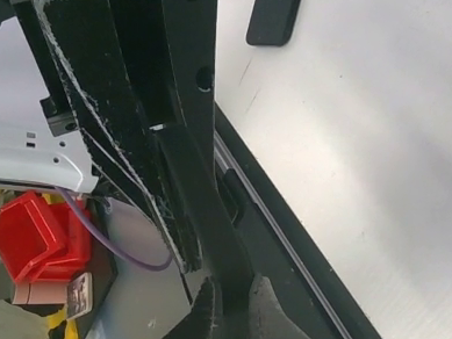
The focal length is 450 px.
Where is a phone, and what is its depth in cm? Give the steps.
Pixel: (79, 304)
Opposite edges: (79, 275), (79, 316)
Apparent span = 316 - 275 = 41 px
Physical span ≈ 7.9 cm
Distance = focal length × physical span / apparent span = 450 × 7.9 / 41 = 86.7 cm
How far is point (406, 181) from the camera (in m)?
0.342
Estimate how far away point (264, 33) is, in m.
0.487
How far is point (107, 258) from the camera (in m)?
0.815
